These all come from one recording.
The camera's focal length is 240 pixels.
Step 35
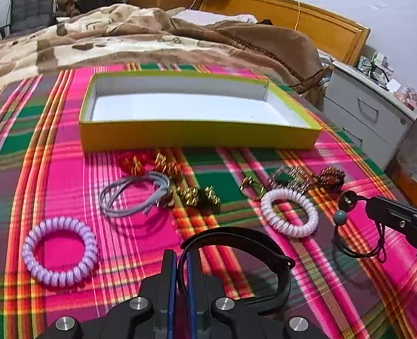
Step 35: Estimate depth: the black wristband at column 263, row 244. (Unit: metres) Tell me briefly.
Its depth is about 0.135 metres.
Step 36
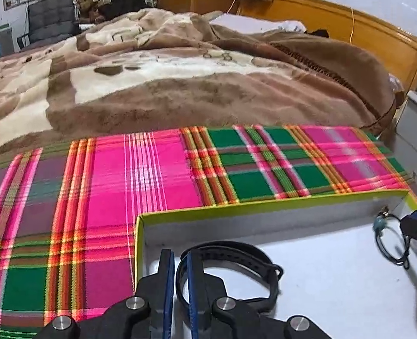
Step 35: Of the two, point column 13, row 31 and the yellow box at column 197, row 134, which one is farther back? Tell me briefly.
Probably point column 13, row 31.
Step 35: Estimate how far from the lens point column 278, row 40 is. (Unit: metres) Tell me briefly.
Roughly 0.897 metres.
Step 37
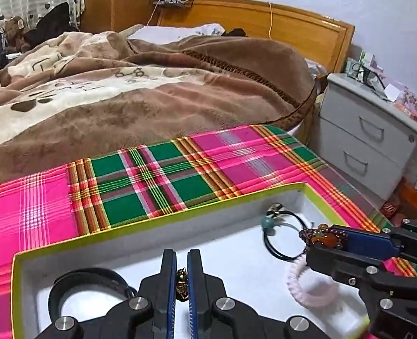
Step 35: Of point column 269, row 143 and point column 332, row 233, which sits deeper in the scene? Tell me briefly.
Point column 269, row 143 sits farther back.
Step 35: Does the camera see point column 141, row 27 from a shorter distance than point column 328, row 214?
No
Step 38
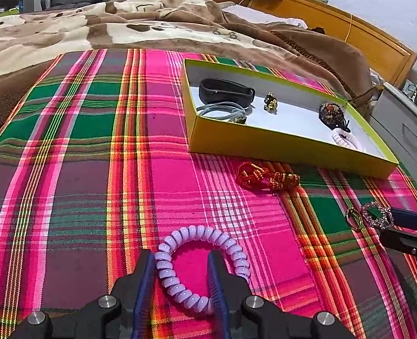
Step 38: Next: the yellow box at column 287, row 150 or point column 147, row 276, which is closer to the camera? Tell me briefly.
That would be point column 147, row 276.
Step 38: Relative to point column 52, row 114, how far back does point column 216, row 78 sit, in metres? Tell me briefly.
Point column 216, row 78 sits 0.108 metres further back.
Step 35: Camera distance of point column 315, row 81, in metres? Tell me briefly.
Close to 0.844 metres.
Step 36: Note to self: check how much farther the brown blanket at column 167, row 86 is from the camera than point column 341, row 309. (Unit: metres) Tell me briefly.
Roughly 0.380 metres farther from the camera.
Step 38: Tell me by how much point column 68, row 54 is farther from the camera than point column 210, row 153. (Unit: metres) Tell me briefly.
Looks like 0.123 metres.
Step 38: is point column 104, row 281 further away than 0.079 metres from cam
Yes
